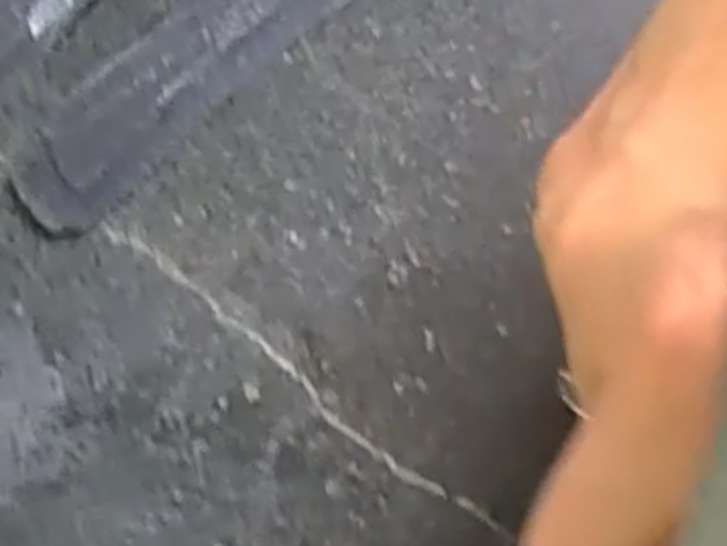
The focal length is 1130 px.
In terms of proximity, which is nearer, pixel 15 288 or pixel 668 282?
pixel 668 282

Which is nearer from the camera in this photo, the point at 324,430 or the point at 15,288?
the point at 324,430

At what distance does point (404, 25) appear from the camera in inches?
12.70

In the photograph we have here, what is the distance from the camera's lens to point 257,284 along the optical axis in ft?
0.940

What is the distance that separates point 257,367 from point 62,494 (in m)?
0.051

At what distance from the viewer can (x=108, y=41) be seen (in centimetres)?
33.0

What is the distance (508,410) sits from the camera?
0.856 ft

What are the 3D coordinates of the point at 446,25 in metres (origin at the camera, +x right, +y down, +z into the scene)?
(0.024, -0.070, 0.319)

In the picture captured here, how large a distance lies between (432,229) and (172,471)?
0.085 meters

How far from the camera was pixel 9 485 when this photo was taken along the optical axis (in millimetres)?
269

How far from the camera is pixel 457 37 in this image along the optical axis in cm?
31.6

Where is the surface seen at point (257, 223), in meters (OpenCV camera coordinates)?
(-0.027, -0.013, 0.295)

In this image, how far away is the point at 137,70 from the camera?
32.1 centimetres

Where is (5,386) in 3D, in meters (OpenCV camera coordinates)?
(-0.084, 0.026, 0.282)

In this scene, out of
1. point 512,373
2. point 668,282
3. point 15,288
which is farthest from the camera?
point 15,288

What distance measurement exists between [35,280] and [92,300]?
0.017 metres

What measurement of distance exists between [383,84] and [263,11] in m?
0.043

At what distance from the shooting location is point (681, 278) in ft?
0.538

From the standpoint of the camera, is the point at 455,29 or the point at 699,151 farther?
the point at 455,29

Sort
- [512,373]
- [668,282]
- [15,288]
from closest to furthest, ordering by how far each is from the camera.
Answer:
1. [668,282]
2. [512,373]
3. [15,288]

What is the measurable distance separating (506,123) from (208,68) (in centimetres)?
8.4

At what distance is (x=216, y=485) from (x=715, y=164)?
143mm

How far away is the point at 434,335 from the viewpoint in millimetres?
274
